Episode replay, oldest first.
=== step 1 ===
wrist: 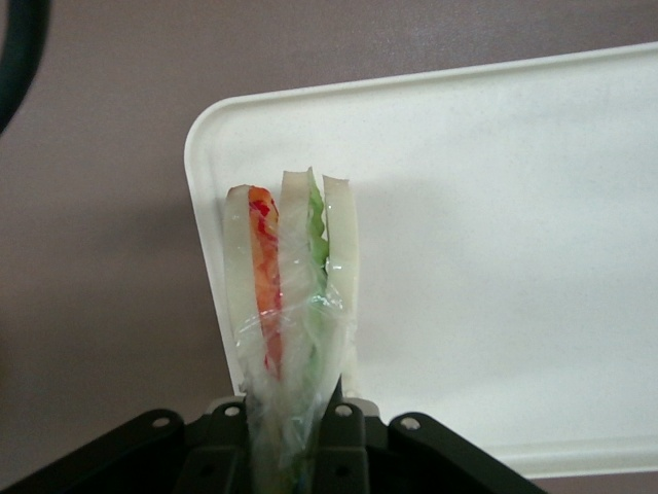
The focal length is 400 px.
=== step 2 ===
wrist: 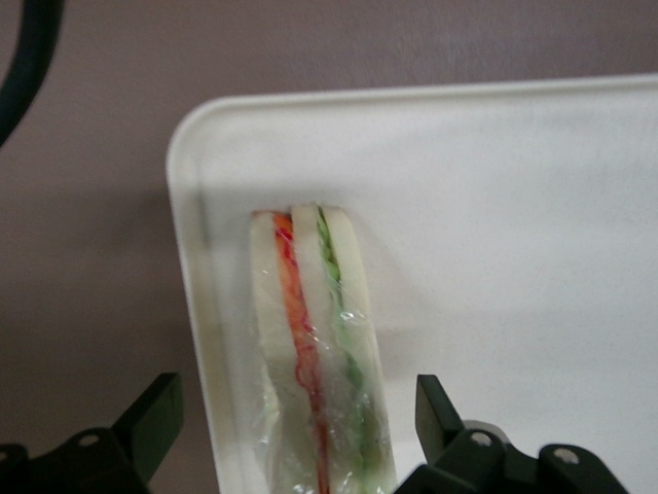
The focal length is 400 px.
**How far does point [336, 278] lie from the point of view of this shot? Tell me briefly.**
About 171mm from the camera.

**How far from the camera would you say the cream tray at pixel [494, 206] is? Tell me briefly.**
200mm.

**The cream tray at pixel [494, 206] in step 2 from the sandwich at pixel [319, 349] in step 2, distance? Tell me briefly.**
Just about 115mm.

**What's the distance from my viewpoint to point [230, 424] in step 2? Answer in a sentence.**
Point [230, 424] in step 2 sits about 235mm away.

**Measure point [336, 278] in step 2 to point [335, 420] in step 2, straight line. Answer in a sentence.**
That's roughly 56mm.

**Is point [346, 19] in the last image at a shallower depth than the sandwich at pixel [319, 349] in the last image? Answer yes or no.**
no

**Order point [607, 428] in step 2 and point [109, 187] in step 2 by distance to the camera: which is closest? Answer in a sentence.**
Point [109, 187] in step 2 is nearer.

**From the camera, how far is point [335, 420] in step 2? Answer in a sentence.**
It's roughly 151mm from the lens.

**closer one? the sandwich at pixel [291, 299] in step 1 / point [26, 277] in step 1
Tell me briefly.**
Going with the sandwich at pixel [291, 299] in step 1.

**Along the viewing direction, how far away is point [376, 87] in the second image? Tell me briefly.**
Approximately 186mm.

